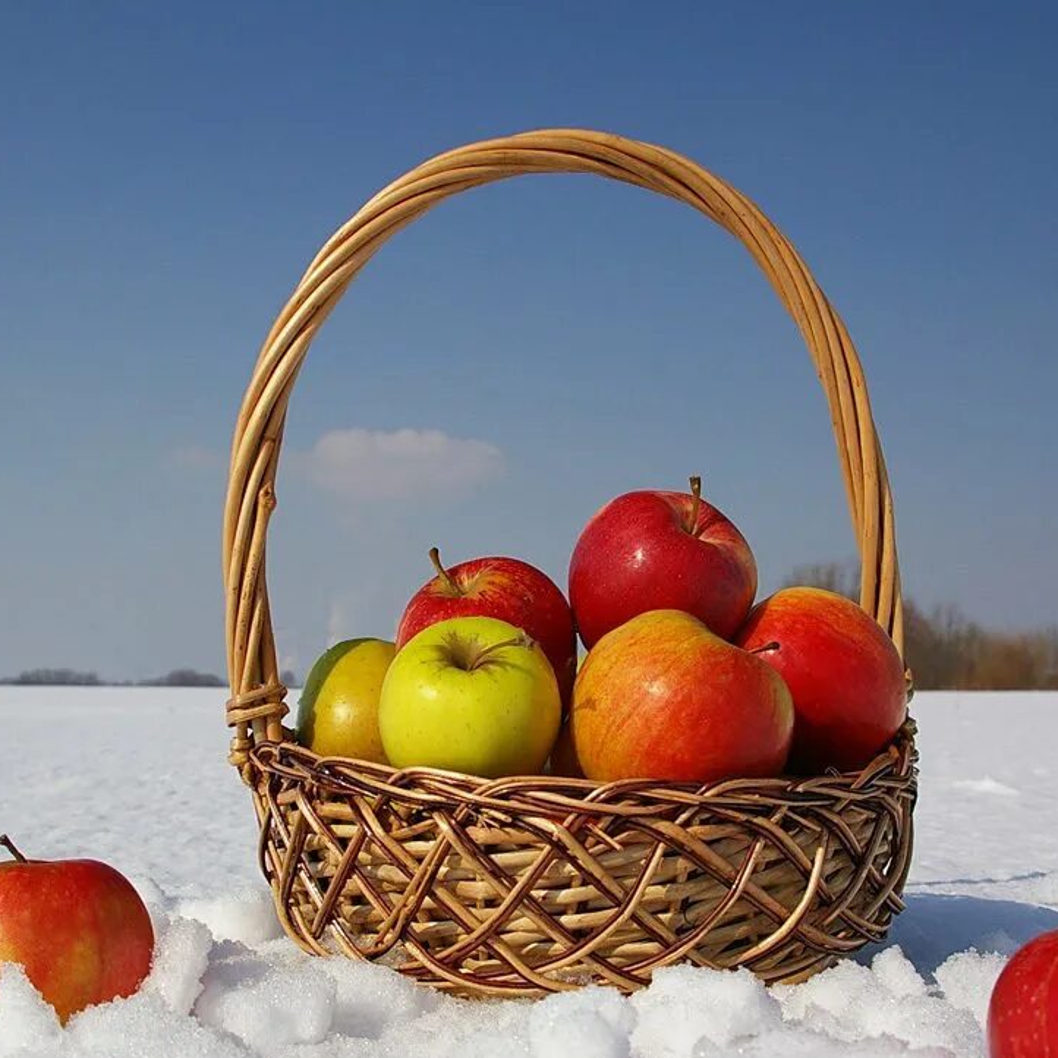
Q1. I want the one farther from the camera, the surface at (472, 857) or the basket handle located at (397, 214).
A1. basket handle located at (397, 214)

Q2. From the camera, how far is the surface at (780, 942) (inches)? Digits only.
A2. 22.9

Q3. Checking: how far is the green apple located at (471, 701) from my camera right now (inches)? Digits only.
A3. 23.3

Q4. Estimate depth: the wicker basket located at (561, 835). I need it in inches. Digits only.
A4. 21.6

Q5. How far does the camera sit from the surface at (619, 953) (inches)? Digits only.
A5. 22.5

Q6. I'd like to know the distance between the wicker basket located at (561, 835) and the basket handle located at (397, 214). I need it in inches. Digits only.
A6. 10.9

